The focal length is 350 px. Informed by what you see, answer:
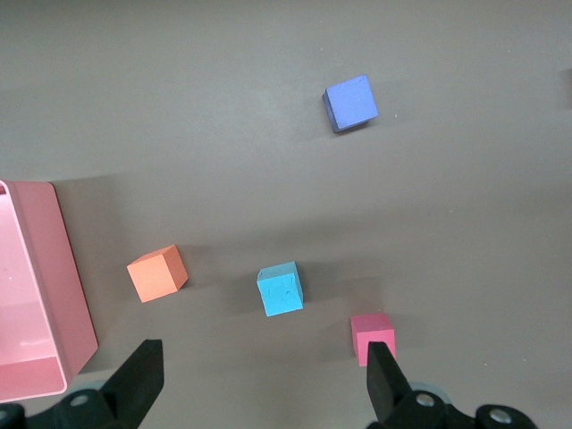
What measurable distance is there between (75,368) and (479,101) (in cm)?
74.7

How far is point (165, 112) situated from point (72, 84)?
0.149 m

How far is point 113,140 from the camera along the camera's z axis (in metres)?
0.546

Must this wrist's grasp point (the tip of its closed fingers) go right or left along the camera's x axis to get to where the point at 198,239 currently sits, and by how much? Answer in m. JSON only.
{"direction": "left", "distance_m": 0.138}

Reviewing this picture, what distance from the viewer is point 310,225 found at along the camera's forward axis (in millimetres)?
567

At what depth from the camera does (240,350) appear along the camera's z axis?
60.7 cm

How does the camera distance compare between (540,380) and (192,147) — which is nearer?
(192,147)

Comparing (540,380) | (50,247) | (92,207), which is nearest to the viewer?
(50,247)

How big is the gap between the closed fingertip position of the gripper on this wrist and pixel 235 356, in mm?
487

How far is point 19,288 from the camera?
583 millimetres

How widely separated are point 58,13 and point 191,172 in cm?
30.4

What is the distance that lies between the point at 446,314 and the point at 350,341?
0.561 feet

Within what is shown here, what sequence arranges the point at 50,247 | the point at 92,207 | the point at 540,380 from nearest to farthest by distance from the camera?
the point at 50,247 < the point at 92,207 < the point at 540,380

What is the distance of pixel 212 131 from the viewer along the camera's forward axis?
0.543 meters

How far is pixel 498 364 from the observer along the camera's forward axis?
608mm

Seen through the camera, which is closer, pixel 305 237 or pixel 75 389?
pixel 305 237

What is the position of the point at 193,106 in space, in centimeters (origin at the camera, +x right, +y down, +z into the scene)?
(-14.8, -17.3, 53.6)

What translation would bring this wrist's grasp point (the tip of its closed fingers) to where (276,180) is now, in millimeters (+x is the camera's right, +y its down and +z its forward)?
(-9, -122, 391)

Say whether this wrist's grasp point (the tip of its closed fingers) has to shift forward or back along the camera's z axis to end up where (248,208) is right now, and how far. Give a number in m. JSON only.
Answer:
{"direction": "forward", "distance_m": 0.399}

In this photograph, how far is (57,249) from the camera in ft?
1.759

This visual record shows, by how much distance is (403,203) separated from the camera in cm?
55.9

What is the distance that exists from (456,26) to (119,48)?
510 millimetres

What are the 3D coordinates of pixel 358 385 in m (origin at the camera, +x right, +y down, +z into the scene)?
(0.125, 0.299, 0.617)

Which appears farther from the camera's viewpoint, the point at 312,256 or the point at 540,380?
the point at 540,380

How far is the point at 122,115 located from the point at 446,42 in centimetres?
50.9

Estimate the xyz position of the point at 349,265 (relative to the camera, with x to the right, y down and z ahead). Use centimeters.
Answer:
(10.2, 7.9, 57.8)

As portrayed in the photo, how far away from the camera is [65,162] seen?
552mm
